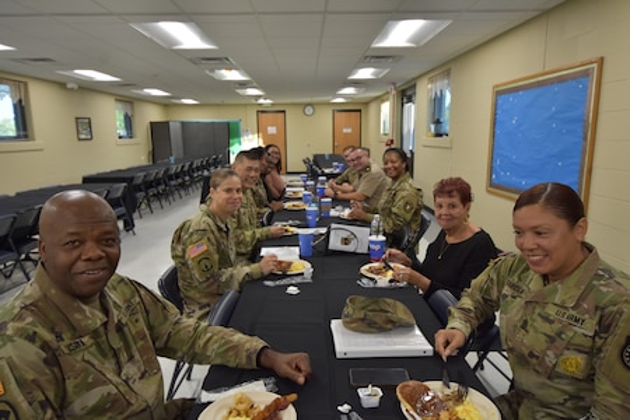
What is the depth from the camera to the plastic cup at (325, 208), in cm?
386.9
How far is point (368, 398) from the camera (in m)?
1.065
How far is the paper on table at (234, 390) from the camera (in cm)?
114.6
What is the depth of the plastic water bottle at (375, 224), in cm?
265.9
